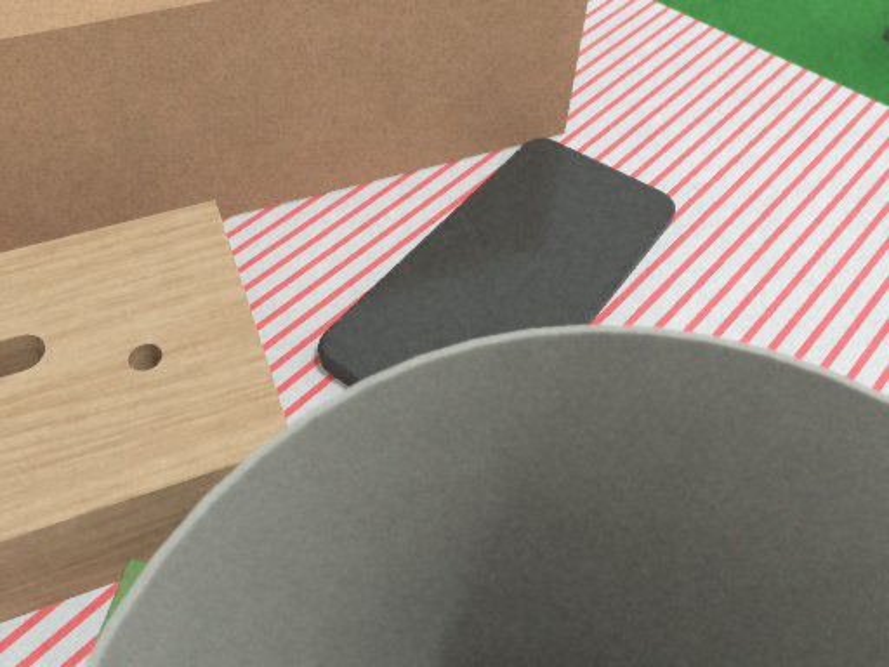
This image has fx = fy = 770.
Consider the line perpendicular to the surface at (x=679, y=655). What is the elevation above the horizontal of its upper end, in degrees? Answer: approx. 3°
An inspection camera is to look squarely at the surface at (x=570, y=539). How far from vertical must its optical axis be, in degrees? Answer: approx. 88°
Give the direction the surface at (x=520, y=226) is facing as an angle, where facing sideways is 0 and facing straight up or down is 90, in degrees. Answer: approx. 90°
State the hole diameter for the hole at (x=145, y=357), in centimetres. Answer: approx. 0.9 centimetres
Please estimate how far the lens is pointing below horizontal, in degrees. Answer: approx. 53°
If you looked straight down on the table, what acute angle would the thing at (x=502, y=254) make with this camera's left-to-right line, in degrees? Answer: approx. 53°
